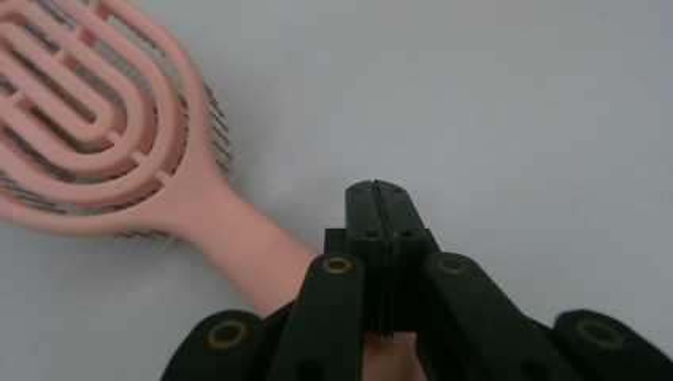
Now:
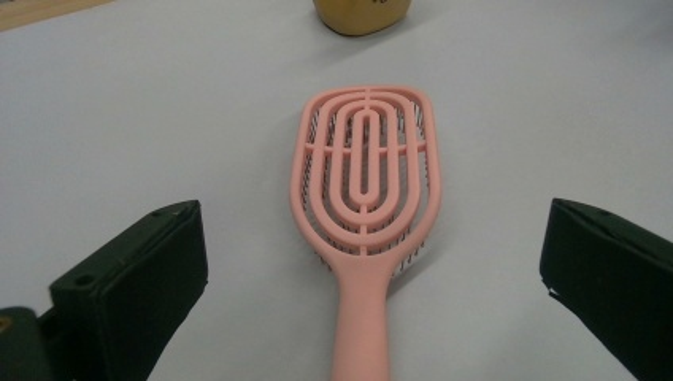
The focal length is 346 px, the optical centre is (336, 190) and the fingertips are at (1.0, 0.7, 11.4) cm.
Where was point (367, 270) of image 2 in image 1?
[191, 188]
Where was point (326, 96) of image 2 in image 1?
out of view
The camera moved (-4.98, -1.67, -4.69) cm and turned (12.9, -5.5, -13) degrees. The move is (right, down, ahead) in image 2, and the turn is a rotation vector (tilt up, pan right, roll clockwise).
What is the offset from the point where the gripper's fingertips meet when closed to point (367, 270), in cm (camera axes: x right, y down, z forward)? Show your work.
Match in image 1: (191, 188)
Lens distortion: small
Without the rotation = (191, 188) rotated by (-12.9, 5.5, 13) degrees = (222, 237)
Shift in x = 222 − 367 = -145 px
Pixels from centre = 222 − 336 = -114 px
Depth = (focal length × move right − pixels from centre × move ahead) / shift = (346 × (-4.98) − (-114) × (-4.69)) / (-145) = (-1723.08 − 534.66) / (-145) = -2257.74 / (-145) = 15.6 cm
Right of the camera = (x − centre x) × depth / focal length = (367 − 336) × 15.6 / 346 = 1.4 cm
Down from the camera = (y − centre y) × depth / focal length = (270 − 190) × 15.6 / 346 = 3.6 cm
Offset = (right, down, depth) − fingertips = (1.4, 3.6, 15.6) − (1.0, 0.7, 11.4) = (0.4, 2.9, 4.2) cm
If I closed now, would that point be between the fingertips? no
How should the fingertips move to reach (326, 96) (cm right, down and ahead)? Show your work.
Match in image 1: out of view, so can't triangulate
Estimated depth ≈ 20.4 cm
Right of the camera = (x − centre x) × depth / focal length = (326 − 336) × 20.4 / 346 = -0.6 cm
Down from the camera = (y − centre y) × depth / focal length = (96 − 190) × 20.4 / 346 = -5.5 cm
Offset = (right, down, depth) − fingertips = (-0.6, -5.5, 20.4) − (1.0, 0.7, 11.4) = (-1.6, -6.2, 9.0) cm
If I closed now, would that point be between the fingertips? no
